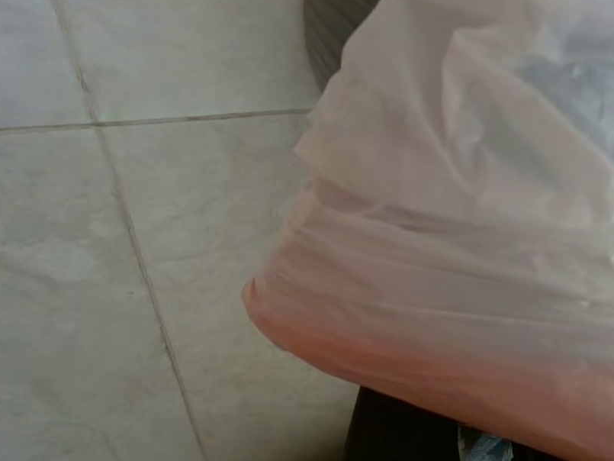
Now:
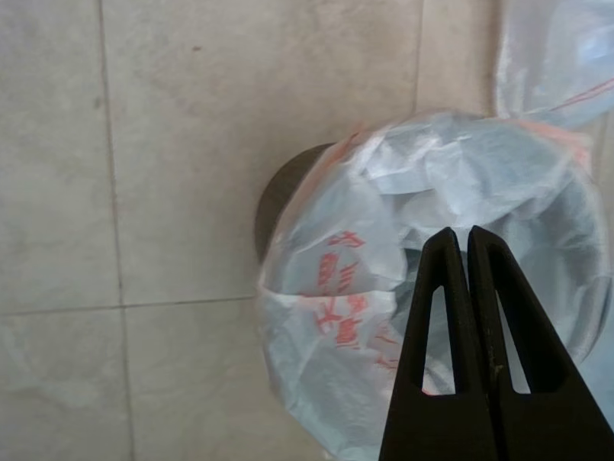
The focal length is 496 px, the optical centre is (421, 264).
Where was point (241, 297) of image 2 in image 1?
[291, 107]
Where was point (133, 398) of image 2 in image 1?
[150, 266]
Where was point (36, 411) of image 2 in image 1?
[11, 288]
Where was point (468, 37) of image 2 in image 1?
out of view
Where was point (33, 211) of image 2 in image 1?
out of view
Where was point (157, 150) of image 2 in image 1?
out of view
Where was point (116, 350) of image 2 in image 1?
[106, 197]
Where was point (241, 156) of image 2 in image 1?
out of view
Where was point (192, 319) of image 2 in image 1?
[217, 145]
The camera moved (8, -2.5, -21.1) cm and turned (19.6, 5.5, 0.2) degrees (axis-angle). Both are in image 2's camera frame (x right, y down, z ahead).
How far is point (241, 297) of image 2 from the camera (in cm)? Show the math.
Same point in image 1: (291, 107)
Lens distortion: small
With the camera's turn undone = (291, 107) rotated by (-19.6, -5.5, -0.2) degrees = (245, 280)
Parallax in y = 280 − 297 = -17 px
Pixels from centre = 280 − 264 = 16 px
Depth = (focal length × move down − pixels from centre × move ahead) / parallax = (496 × (-2.5) − 16 × (-21.1)) / (-17) = (-1240 − (-337.6)) / (-17) = -902.4 / (-17) = 53.1 cm
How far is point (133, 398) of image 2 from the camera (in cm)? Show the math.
Same point in image 1: (150, 266)
Lens distortion: small
With the camera's turn undone = (150, 266) rotated by (-19.6, -5.5, -0.2) degrees = (64, 450)
Parallax in x = 64 − 133 = -69 px
Pixels from centre = 64 − 421 = -357 px
Depth = (focal length × move right − pixels from centre × move ahead) / parallax = (496 × 8 − (-357) × (-21.1)) / (-69) = (3968 − 7532.7) / (-69) = -3564.7 / (-69) = 51.7 cm
